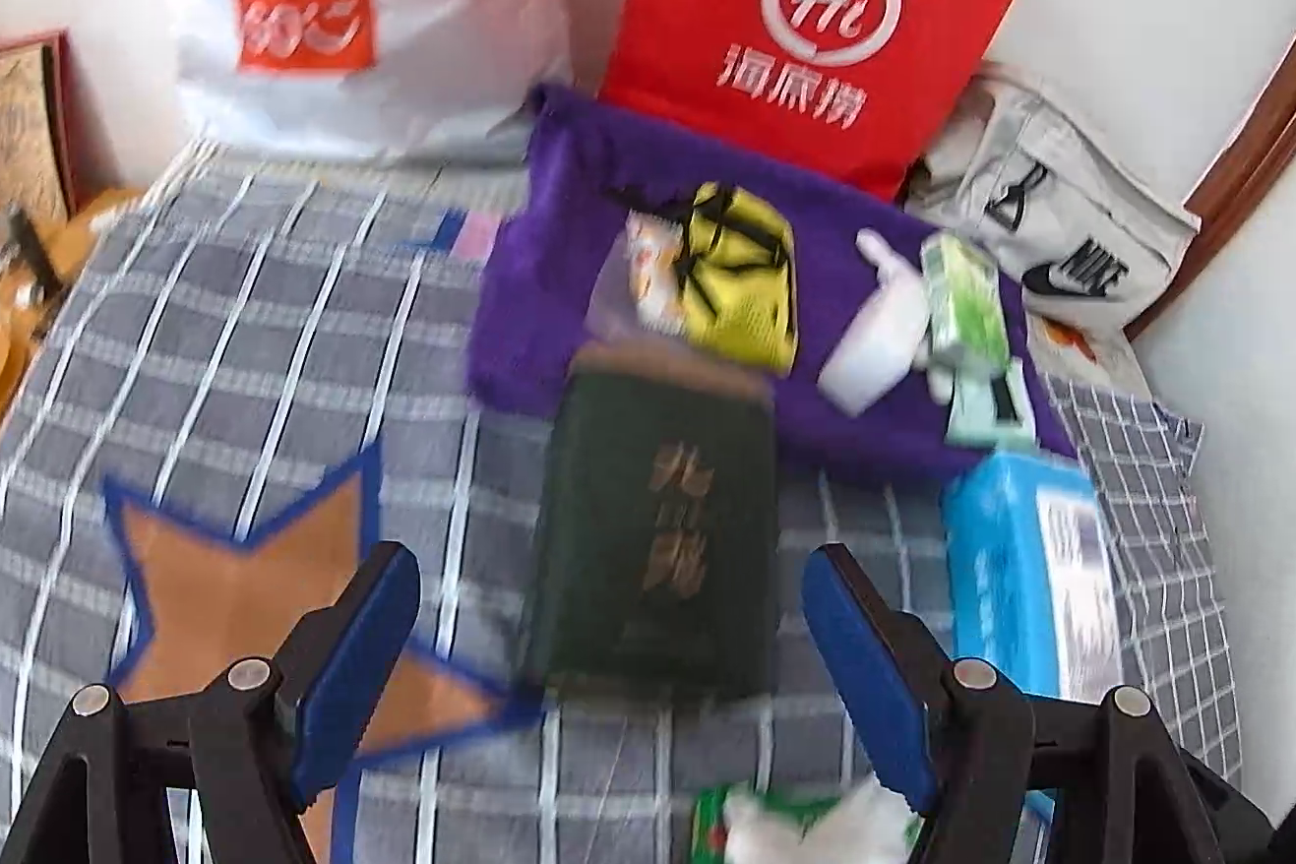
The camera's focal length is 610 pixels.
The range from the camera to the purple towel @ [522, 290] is 23 centimeters.
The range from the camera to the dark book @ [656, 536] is 18 centimeters.
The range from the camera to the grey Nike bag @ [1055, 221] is 37 centimeters.
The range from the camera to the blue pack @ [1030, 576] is 22 centimeters.
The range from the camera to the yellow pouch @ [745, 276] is 32 centimeters.
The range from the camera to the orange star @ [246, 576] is 19 centimeters.
